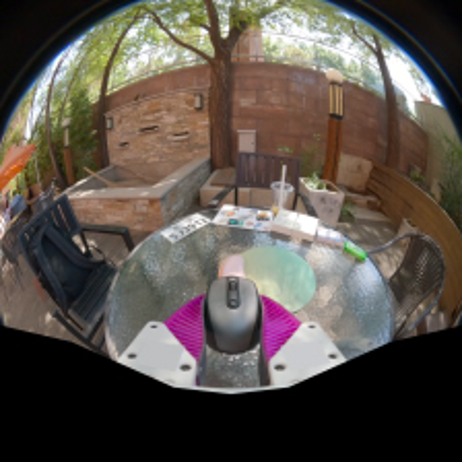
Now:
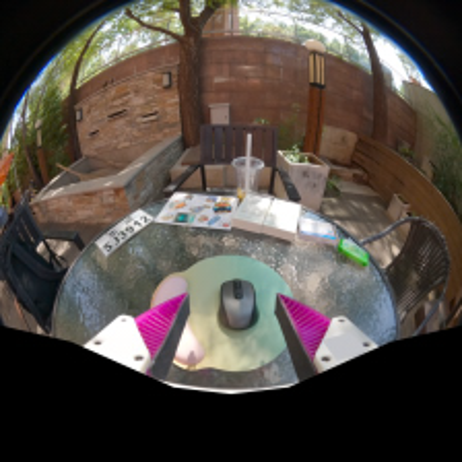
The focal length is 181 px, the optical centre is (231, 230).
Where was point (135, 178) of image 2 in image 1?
[169, 192]
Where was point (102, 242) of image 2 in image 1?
[167, 233]
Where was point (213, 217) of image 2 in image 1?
[257, 223]
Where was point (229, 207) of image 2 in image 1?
[268, 217]
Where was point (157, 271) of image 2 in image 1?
[220, 253]
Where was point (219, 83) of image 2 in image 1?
[246, 109]
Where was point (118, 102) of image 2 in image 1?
[150, 117]
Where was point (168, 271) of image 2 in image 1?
[228, 253]
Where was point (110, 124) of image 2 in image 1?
[141, 138]
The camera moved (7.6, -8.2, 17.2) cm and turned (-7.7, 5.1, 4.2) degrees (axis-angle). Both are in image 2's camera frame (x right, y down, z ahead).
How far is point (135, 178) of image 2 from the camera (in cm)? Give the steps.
In image 1: (169, 192)
Lens distortion: too large to triangulate
Depth: about 152.8 cm
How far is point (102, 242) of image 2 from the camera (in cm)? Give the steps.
In image 1: (167, 233)
Lens distortion: too large to triangulate
Depth: about 39.4 cm
